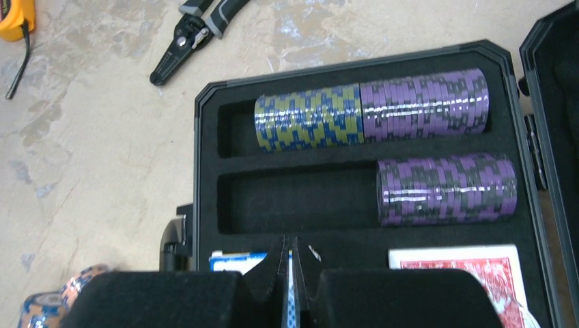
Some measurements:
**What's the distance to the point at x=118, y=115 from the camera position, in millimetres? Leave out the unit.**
298

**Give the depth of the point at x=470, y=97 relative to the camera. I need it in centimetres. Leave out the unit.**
16.1

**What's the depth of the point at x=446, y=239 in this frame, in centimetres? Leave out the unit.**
16.4

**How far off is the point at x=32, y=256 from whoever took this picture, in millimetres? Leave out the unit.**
294

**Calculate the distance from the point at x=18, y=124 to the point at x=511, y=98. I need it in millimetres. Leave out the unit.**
462

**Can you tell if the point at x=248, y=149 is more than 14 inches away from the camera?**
no

